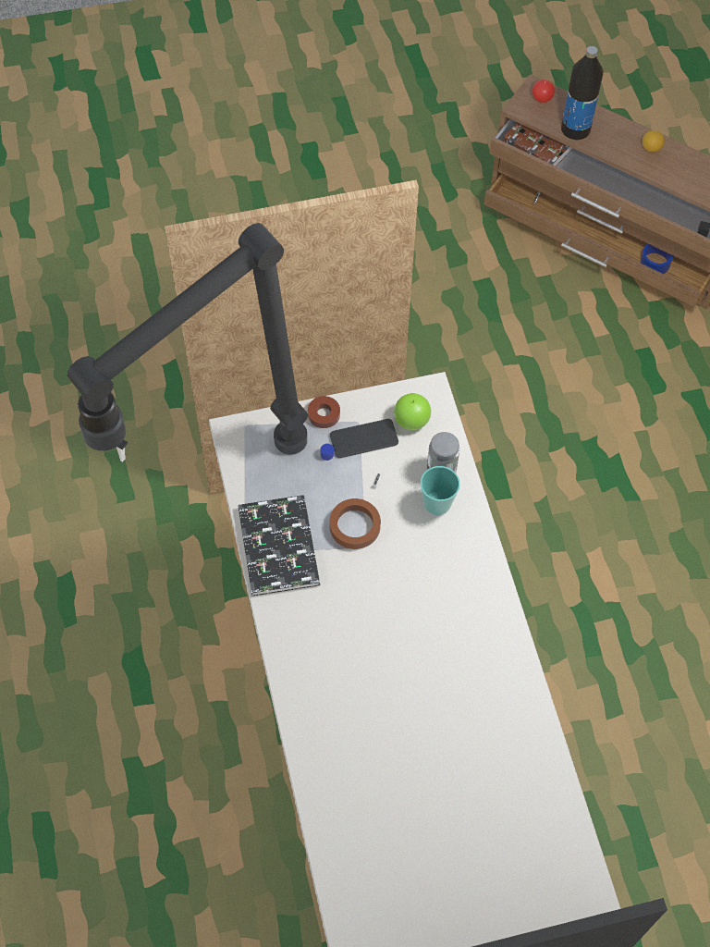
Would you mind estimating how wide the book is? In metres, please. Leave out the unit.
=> 0.14
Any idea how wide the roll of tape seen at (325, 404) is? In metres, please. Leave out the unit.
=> 0.07
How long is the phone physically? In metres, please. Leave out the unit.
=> 0.14
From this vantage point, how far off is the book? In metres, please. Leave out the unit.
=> 2.94
